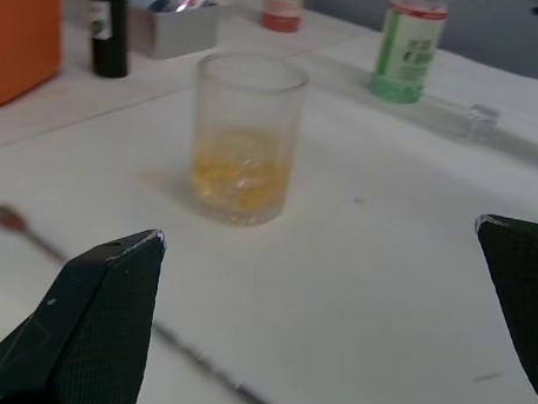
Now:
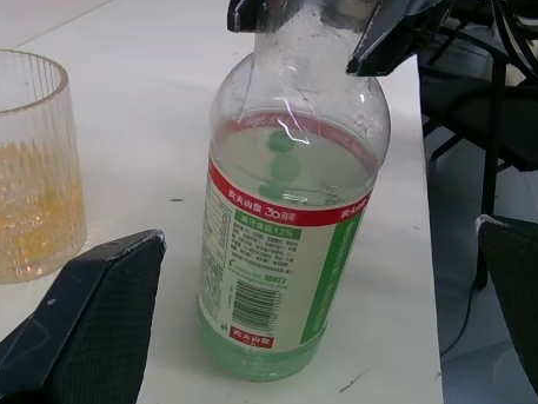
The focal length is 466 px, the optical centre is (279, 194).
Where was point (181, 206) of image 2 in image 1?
[359, 207]
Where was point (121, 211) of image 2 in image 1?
[311, 199]
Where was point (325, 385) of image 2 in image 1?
[459, 371]
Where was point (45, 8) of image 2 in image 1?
[274, 45]
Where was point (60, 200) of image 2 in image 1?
[276, 171]
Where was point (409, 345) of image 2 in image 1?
out of view
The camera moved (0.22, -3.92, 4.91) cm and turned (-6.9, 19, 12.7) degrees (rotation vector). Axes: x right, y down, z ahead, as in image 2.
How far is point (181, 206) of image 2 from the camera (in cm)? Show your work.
Same point in image 1: (359, 207)
Lens distortion: small
Corrected for the turn = (359, 207) rotated by (6.9, -19, -12.7) degrees = (199, 150)
Shift in y = 150 - 206 = -56 px
Pixels from centre = 150 - 194 = -44 px
Depth = (focal length · move down - pixels from centre · move ahead) / shift = (466 · (-3.92) - (-44) · 4.91) / (-56) = (-1826.72 - (-216.04)) / (-56) = -1610.68 / (-56) = 28.8 cm
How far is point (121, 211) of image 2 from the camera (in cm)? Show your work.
Same point in image 1: (311, 199)
Lens distortion: small
Corrected for the turn = (311, 199) rotated by (6.9, -19, -12.7) degrees = (148, 152)
Shift in y = 152 - 211 = -59 px
Pixels from centre = 152 - 194 = -42 px
Depth = (focal length · move down - pixels from centre · move ahead) / shift = (466 · (-3.92) - (-42) · 4.91) / (-59) = (-1826.72 - (-206.22)) / (-59) = -1620.5 / (-59) = 27.5 cm
